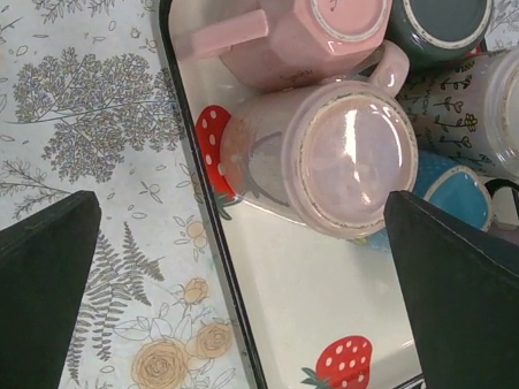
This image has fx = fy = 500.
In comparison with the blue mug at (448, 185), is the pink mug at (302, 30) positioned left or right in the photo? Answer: Left
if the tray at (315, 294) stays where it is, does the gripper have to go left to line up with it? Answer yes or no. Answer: No
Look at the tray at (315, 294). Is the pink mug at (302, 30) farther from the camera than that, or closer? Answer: Closer
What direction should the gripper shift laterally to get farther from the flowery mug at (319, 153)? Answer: Left
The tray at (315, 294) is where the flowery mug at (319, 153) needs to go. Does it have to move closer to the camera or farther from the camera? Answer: Farther
